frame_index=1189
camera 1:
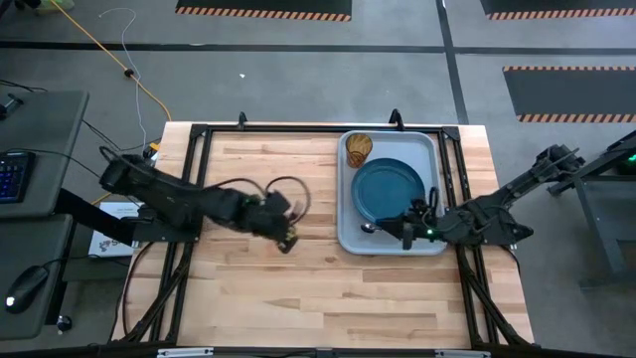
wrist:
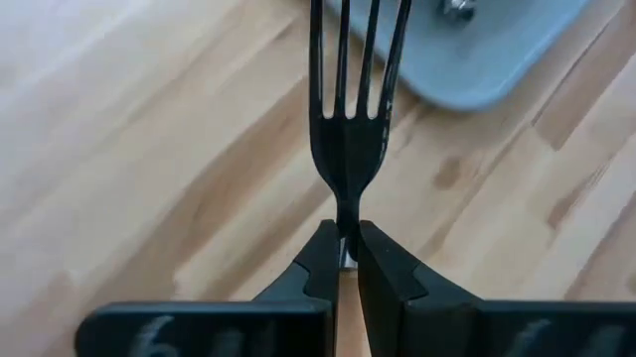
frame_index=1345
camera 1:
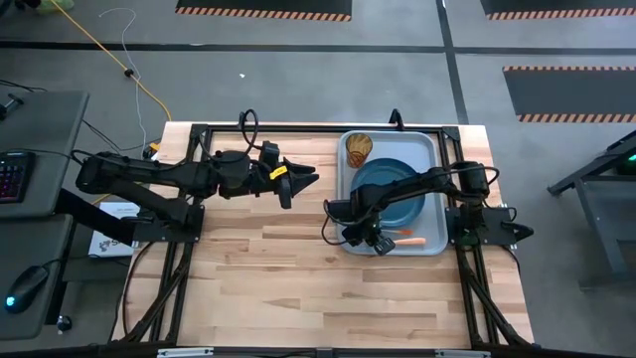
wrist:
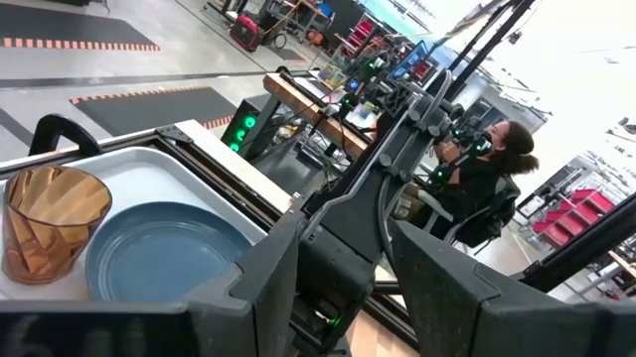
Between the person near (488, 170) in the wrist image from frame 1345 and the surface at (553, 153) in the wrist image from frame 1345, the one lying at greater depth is the surface at (553, 153) in the wrist image from frame 1345.
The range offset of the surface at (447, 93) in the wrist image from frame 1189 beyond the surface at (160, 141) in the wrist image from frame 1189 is 0.052 m.
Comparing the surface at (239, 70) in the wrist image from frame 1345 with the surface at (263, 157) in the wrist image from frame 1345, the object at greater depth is the surface at (239, 70) in the wrist image from frame 1345.
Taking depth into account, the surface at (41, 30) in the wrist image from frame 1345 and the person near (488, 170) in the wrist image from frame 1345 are 3.121 m apart.
